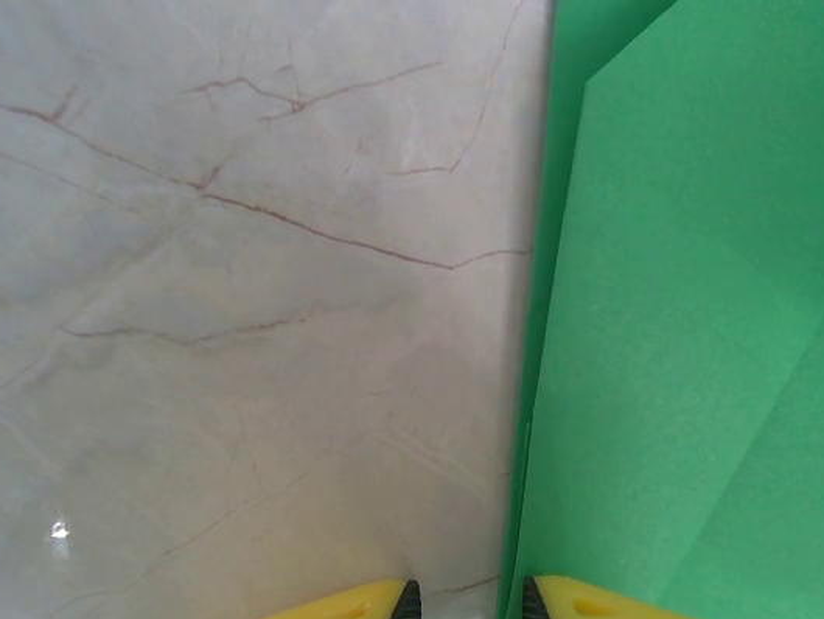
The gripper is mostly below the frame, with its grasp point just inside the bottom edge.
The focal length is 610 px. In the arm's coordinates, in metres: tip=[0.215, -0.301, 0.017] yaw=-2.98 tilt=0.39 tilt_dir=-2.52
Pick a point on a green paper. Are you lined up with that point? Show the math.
Green paper: at (747, 459)
Where the gripper would land: (463, 597)
Offset right in the picture ≈ 0.050 m
Offset up in the picture ≈ 0.017 m
Picture right, in the arm's axes = (cos(yaw), sin(yaw)) = (cos(-2.98), sin(-2.98)) = (-0.987, -0.161)
Picture up, in the arm's axes = (-sin(yaw), cos(yaw)) = (0.161, -0.987)
Move = offset right × picture right + offset up × picture up = 0.050 × (-0.987, -0.161) + 0.017 × (0.161, -0.987) = (-0.047, -0.025) m
New position = tip + move = (0.215, -0.301) + (-0.047, -0.025) = (0.168, -0.326) m
Distance to move = √((-0.047)² + (-0.025)²) = 0.053 m
Lined up (within 0.02 m)? 0.053 ≥ 0.02, so no
